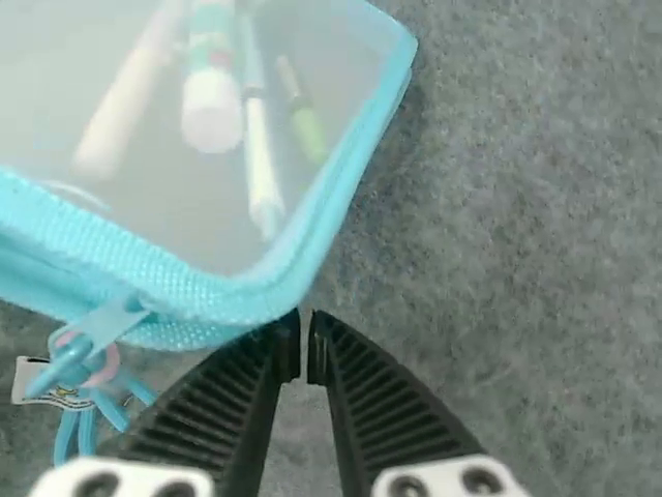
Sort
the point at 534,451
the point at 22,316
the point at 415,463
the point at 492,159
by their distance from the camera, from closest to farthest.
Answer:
the point at 415,463 < the point at 22,316 < the point at 534,451 < the point at 492,159

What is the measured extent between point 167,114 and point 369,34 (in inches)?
4.57

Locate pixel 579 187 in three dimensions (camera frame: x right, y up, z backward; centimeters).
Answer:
(13.4, 3.4, -26.3)

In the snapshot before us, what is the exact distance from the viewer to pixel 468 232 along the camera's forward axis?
247 mm

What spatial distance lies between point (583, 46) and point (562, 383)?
7.85 inches

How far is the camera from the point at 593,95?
0.277m

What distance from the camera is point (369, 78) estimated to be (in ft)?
0.717

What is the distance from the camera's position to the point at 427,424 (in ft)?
0.288

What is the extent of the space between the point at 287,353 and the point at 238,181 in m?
0.078

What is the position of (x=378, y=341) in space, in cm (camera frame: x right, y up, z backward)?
(1.8, -4.5, -22.9)

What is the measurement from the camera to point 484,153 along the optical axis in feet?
0.847

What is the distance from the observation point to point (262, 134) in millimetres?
183

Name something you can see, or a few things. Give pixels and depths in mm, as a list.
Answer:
- white tube [213, 97]: 183 mm

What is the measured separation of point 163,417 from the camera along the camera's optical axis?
0.285 ft

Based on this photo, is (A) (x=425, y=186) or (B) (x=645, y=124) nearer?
(A) (x=425, y=186)

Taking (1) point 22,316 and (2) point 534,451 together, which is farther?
(2) point 534,451

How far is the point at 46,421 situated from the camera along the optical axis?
200 mm

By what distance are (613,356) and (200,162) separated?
0.227 m
